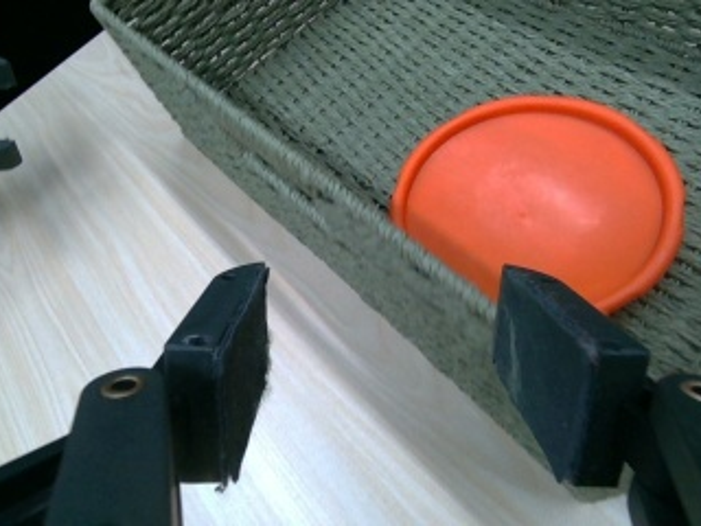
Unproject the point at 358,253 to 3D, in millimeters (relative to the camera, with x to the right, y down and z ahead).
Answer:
(3, -4, 210)

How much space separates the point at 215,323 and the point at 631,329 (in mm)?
232

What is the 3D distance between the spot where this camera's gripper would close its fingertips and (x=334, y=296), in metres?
0.182

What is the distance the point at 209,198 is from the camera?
0.360 meters

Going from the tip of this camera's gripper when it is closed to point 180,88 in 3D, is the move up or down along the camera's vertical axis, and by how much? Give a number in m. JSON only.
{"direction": "up", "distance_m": 0.103}

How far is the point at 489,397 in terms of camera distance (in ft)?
0.695

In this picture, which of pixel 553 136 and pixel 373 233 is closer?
pixel 373 233

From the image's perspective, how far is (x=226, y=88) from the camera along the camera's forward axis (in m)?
0.399

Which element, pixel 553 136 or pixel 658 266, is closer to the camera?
pixel 658 266

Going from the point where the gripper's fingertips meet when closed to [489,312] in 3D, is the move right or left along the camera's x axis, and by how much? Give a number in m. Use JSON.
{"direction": "right", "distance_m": 0.036}

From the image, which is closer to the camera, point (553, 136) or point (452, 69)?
point (553, 136)

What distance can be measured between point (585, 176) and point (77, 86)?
487 mm

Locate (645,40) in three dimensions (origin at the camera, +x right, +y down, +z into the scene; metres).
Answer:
(0.195, -0.147, 0.320)

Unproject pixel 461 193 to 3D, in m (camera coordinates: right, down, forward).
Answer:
(0.065, -0.041, 0.285)

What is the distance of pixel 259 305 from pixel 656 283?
9.20 inches

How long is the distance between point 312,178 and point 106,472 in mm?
145

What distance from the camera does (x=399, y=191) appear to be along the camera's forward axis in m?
0.291

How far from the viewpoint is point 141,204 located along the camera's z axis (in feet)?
1.235

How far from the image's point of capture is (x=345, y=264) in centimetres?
25.0

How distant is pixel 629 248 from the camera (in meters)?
0.247

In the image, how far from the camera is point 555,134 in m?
0.284

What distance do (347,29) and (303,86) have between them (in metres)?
0.069

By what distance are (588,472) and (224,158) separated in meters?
0.282

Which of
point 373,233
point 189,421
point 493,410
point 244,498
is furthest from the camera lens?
point 244,498

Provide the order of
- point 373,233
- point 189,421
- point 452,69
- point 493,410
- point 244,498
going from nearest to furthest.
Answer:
point 189,421 → point 373,233 → point 493,410 → point 244,498 → point 452,69

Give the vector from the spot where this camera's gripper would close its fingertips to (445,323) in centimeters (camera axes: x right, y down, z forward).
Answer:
(3.1, 1.6, 6.9)

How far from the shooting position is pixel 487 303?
0.144 metres
